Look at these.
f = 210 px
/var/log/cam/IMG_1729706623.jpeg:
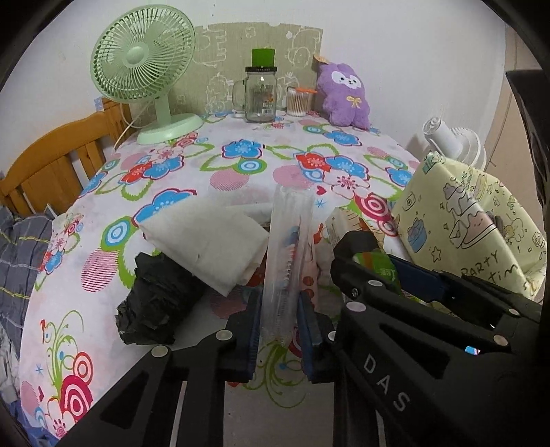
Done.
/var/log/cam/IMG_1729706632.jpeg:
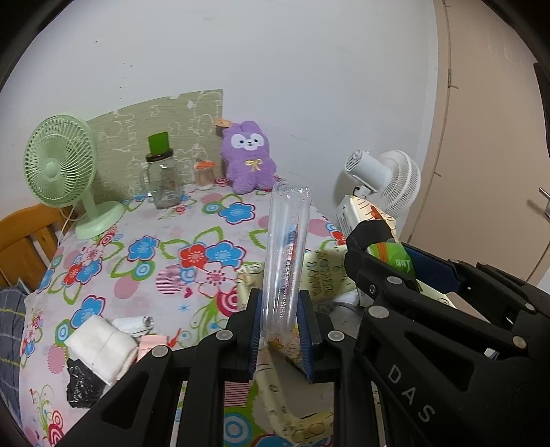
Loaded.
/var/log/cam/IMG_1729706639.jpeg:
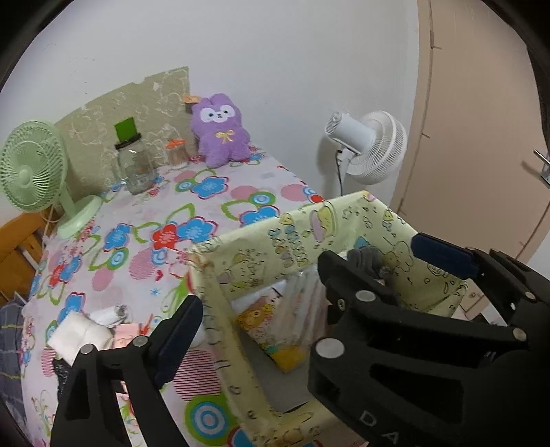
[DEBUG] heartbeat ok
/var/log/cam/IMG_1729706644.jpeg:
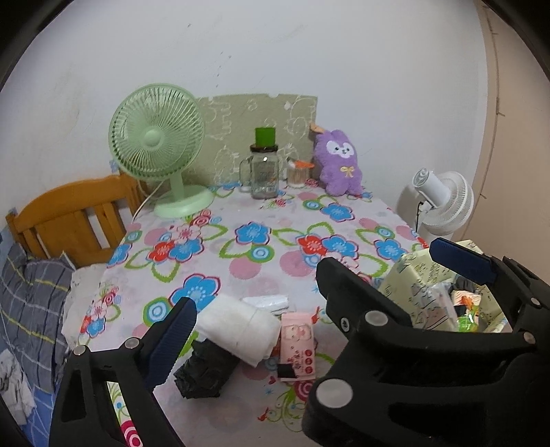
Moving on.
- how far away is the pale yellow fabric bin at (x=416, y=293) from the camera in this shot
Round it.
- 19 centimetres.
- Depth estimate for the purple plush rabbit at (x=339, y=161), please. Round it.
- 56 centimetres.
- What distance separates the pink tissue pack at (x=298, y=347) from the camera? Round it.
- 23 centimetres.
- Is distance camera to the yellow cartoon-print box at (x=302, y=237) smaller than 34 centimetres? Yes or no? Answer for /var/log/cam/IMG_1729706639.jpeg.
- Yes.
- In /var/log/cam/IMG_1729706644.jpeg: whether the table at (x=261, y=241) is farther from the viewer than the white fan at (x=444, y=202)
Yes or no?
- No.
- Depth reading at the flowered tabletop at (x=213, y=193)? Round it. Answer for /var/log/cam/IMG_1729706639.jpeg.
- 40 centimetres.
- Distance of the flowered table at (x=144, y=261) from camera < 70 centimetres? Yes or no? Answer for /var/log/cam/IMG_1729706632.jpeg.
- Yes.
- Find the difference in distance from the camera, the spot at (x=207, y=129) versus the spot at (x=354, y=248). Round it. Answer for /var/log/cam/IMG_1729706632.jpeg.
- 41 centimetres.
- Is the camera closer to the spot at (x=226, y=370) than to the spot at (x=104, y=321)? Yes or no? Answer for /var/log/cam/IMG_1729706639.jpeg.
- Yes.
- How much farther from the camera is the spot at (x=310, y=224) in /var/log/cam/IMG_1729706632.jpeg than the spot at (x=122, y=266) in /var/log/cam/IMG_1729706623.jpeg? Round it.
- 27 centimetres.
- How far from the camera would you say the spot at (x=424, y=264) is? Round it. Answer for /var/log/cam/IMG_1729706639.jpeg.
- 16 centimetres.
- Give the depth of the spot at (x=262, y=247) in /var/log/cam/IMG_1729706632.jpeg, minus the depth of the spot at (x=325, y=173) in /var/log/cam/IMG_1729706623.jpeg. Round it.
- 8 centimetres.
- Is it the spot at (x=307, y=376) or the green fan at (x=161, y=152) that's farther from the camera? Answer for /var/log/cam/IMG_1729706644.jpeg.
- The green fan at (x=161, y=152).
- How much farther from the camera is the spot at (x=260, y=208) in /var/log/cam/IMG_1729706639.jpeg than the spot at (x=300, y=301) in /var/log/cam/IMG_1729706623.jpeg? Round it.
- 25 centimetres.
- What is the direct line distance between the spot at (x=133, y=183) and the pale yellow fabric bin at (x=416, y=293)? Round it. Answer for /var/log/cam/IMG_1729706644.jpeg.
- 72 centimetres.
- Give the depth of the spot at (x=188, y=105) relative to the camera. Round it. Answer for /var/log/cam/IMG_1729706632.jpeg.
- 47 centimetres.
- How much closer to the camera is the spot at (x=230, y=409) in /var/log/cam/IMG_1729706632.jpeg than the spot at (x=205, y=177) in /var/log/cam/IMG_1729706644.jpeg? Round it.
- 46 centimetres.
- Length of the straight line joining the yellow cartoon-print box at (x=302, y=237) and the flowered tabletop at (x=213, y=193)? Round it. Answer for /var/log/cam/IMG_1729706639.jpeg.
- 27 centimetres.
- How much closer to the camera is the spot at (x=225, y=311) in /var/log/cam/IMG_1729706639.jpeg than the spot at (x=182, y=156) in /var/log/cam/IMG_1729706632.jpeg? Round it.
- 39 centimetres.
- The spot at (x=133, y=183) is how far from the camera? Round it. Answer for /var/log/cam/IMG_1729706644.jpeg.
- 53 centimetres.
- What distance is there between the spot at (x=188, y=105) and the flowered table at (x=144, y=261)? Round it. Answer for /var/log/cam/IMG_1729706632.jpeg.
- 44 centimetres.
